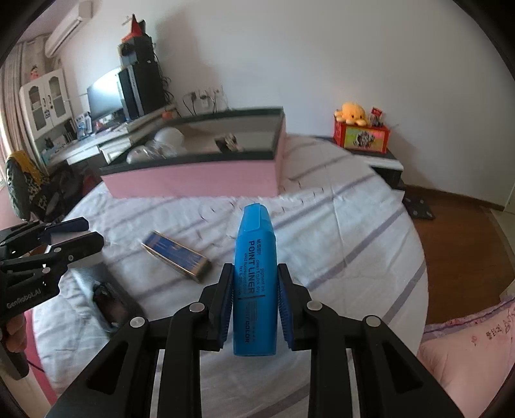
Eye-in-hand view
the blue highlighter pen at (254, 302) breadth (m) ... 0.02
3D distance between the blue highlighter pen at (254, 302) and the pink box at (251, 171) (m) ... 0.15
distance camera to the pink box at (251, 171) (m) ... 0.21
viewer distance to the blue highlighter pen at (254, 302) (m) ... 0.09
